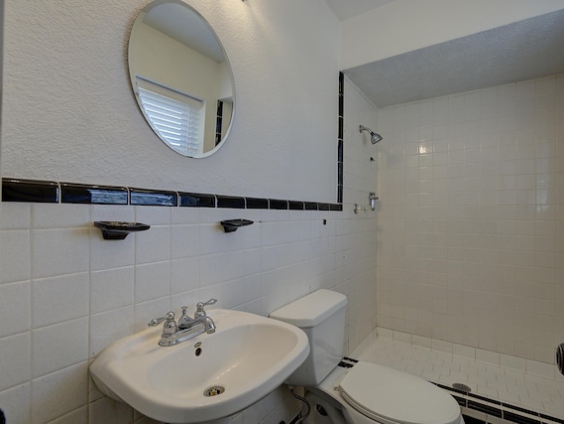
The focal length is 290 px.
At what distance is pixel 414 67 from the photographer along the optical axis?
6.40 ft

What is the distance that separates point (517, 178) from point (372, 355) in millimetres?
1778

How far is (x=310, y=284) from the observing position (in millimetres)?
1680

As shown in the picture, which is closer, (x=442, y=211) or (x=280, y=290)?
(x=280, y=290)

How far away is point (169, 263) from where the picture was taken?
0.96 metres

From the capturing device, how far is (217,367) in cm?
96

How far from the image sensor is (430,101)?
2.49 metres

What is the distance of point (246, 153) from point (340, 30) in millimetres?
1409

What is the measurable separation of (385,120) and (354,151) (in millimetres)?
723

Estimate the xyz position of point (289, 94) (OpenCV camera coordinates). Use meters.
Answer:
(0.04, -0.62, 1.53)

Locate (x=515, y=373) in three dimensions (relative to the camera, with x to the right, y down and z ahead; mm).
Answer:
(1698, 1171, 2052)

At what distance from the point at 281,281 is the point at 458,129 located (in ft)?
6.65

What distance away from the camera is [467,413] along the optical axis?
153 cm

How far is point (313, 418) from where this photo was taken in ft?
5.09

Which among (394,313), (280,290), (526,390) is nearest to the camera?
(280,290)

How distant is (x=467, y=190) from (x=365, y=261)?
3.32 feet

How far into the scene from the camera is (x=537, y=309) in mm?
2068

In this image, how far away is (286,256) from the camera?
149 centimetres

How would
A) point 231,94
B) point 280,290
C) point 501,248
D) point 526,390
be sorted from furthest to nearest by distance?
point 501,248 > point 526,390 > point 280,290 > point 231,94

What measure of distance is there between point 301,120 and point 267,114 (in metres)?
0.31

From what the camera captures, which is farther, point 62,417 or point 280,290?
point 280,290

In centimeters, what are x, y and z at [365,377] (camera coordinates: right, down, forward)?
(41, 81, 141)

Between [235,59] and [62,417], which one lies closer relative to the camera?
[62,417]
